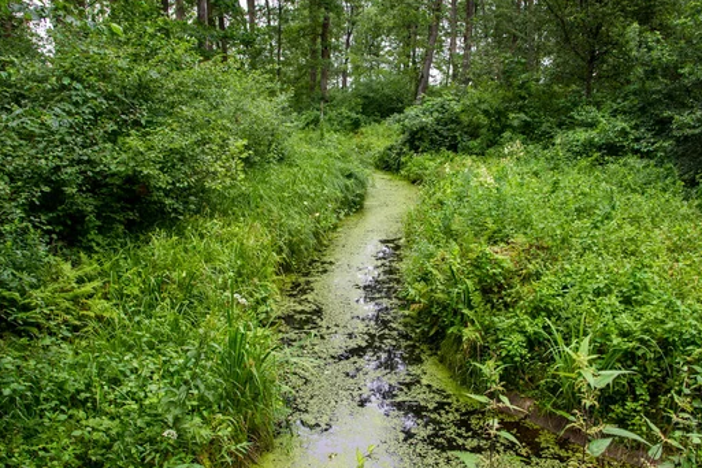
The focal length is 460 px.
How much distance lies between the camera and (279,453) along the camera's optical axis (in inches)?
118

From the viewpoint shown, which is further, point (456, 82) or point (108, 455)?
point (456, 82)

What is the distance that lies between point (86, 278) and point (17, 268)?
592 millimetres

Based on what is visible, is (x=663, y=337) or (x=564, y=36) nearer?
(x=663, y=337)

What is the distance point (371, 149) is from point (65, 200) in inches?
443

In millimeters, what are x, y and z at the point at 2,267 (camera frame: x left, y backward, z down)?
(2227, -3003, 217)

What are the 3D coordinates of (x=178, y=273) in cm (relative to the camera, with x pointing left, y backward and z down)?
(159, -428, 36)

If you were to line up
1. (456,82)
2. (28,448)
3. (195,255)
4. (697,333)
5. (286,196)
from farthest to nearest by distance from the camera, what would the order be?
(456,82), (286,196), (195,255), (697,333), (28,448)

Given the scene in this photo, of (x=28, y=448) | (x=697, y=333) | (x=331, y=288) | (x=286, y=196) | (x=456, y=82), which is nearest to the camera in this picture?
(x=28, y=448)

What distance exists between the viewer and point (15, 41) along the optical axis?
5447 millimetres

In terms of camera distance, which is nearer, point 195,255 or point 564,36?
point 195,255

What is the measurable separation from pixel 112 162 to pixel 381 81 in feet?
66.7

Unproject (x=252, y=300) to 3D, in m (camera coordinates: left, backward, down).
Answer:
(0.96, -4.48, 0.65)

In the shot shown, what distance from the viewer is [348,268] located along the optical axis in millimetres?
6165

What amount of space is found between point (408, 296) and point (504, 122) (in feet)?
30.1

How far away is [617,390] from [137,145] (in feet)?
15.2

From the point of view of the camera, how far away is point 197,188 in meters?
5.47

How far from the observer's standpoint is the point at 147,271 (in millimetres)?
4250

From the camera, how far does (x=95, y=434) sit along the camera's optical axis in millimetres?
2257

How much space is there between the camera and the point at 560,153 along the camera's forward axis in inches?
365

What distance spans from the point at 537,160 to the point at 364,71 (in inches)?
692

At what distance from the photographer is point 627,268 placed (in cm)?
361

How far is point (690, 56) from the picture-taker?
8.12 meters
